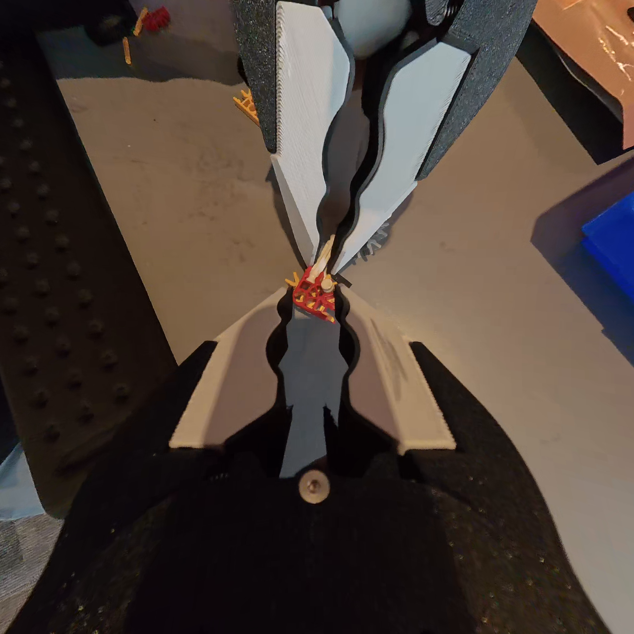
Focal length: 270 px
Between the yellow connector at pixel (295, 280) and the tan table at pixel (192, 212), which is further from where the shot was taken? the tan table
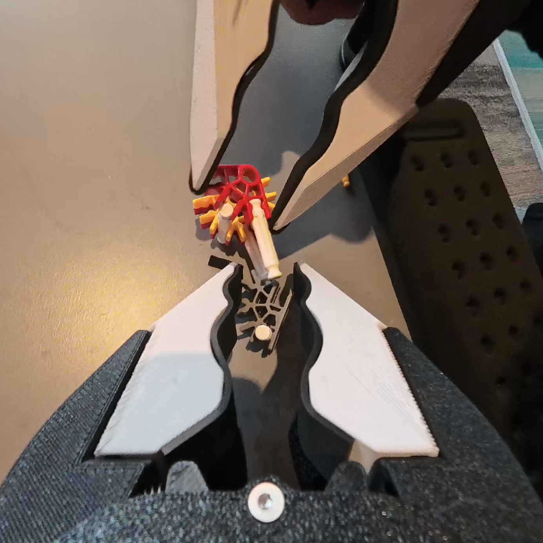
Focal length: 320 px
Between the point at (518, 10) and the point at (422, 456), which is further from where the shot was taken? the point at (518, 10)
